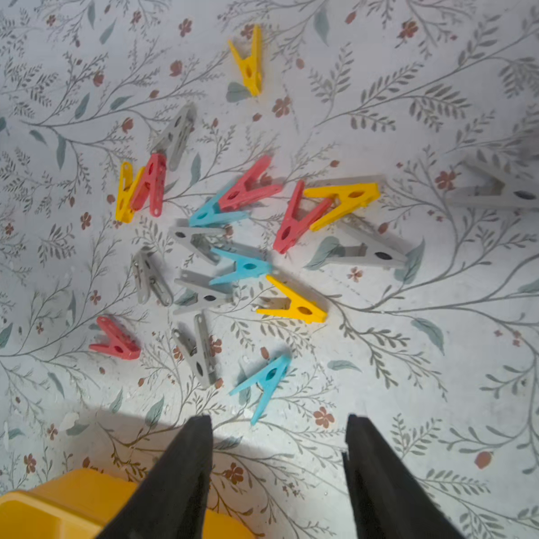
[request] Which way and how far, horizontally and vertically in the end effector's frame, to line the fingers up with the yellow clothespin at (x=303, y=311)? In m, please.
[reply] right by 0.018 m, down by 0.044 m
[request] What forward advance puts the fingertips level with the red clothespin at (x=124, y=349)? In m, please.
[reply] approximately 0.155 m
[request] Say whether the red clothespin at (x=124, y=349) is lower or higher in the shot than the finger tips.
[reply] higher
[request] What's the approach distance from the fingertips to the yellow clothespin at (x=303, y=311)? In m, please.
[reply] approximately 0.128 m
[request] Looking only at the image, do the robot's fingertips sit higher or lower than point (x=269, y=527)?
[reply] higher
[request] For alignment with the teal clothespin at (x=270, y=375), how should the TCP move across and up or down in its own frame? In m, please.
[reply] left by 0.007 m, down by 0.091 m
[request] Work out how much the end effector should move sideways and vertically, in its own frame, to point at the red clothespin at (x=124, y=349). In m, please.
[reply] left by 0.144 m, down by 0.103 m
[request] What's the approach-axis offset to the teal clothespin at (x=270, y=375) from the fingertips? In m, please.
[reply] approximately 0.114 m
